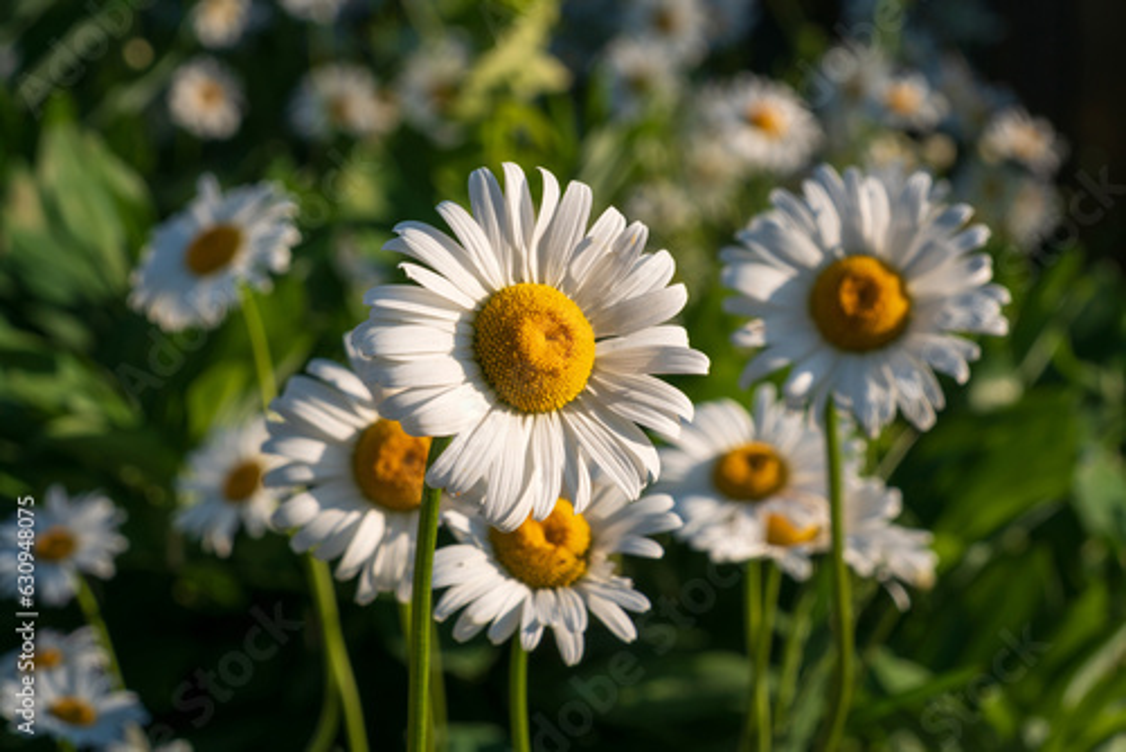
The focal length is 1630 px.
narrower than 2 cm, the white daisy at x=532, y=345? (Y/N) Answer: N
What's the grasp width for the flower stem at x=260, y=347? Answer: About 0.4 cm, judging by the image.
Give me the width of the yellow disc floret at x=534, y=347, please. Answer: 1.8 cm wide.
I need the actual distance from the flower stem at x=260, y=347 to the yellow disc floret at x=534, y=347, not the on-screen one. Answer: Approximately 13.4 cm.
